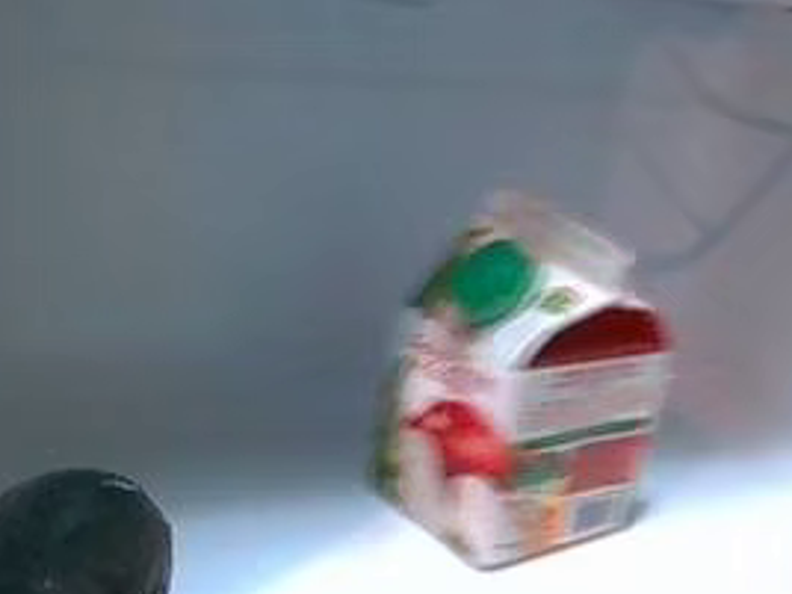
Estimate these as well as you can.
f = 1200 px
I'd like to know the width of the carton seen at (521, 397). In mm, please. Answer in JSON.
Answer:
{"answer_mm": 88}
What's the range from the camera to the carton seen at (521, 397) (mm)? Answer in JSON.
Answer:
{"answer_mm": 371}
